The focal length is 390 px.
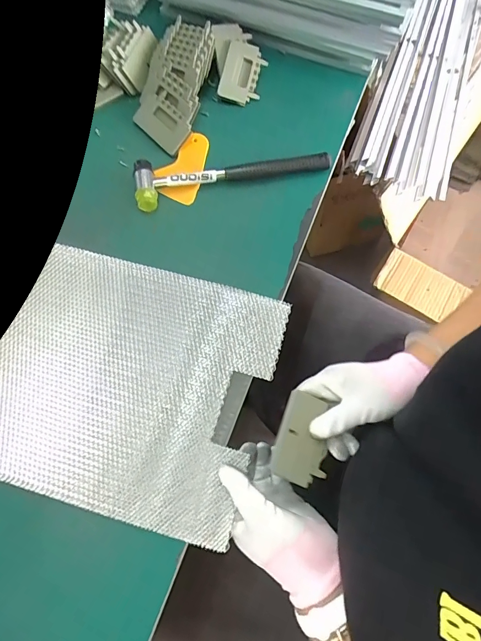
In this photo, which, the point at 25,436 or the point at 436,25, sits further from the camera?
the point at 436,25

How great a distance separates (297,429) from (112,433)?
182 millimetres

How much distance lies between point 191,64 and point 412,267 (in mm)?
596

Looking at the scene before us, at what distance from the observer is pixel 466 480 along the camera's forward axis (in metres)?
0.226

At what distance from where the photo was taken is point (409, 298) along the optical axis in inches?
32.23

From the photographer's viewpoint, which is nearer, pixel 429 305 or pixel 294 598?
pixel 294 598

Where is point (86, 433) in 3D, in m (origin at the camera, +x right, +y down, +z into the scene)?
(-0.152, 0.111, 0.383)

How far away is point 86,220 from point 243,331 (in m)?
0.279

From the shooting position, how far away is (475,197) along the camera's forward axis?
109.0 centimetres

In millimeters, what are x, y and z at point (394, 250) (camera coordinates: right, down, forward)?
(344, -156, 865)

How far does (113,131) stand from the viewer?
0.516 meters

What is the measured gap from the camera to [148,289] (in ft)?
1.419

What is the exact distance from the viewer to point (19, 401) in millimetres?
393

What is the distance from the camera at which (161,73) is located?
20.10 inches

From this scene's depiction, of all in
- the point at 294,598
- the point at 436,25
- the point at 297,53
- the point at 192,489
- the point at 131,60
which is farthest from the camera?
the point at 436,25

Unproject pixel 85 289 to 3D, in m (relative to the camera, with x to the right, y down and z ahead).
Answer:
(-0.173, -0.034, 0.432)

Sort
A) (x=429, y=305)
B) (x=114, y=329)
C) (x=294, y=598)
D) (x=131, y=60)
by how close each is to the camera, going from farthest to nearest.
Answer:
(x=429, y=305), (x=131, y=60), (x=114, y=329), (x=294, y=598)

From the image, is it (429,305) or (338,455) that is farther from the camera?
(429,305)

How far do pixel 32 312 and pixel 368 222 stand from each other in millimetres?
980

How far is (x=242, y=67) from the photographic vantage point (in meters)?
0.532

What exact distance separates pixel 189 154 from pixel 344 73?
0.846ft

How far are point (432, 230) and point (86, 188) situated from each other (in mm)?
933

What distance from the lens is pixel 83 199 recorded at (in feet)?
1.673
